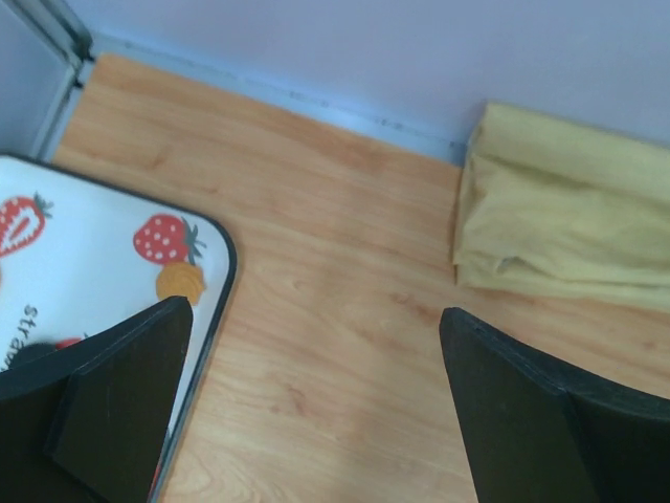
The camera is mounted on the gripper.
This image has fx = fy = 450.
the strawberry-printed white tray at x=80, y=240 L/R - Left
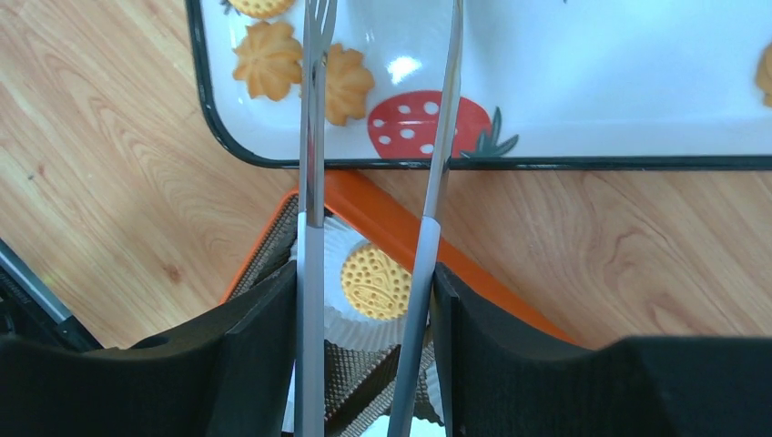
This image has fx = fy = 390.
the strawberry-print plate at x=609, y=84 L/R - Right
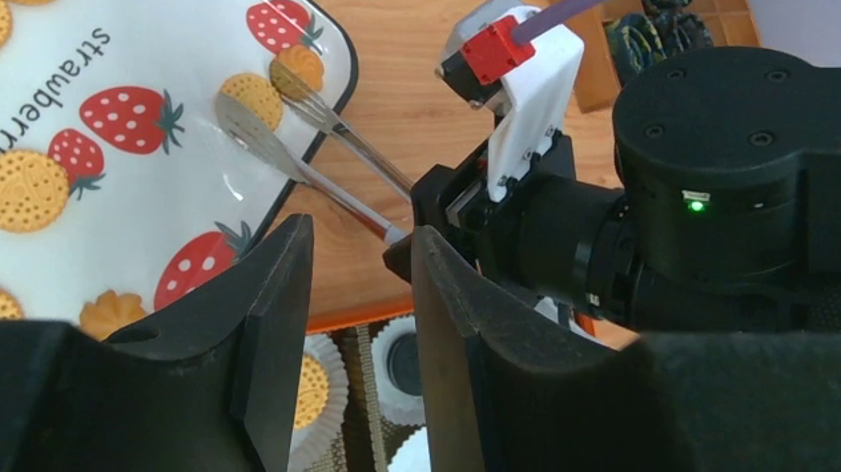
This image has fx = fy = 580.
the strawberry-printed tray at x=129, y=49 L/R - Left
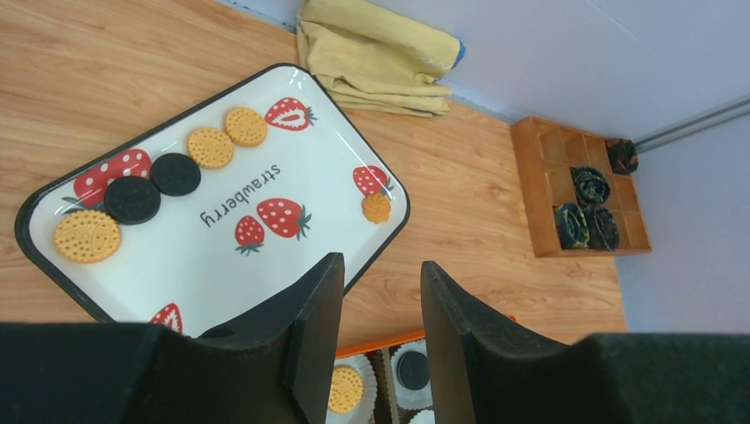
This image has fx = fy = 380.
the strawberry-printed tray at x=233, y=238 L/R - Left
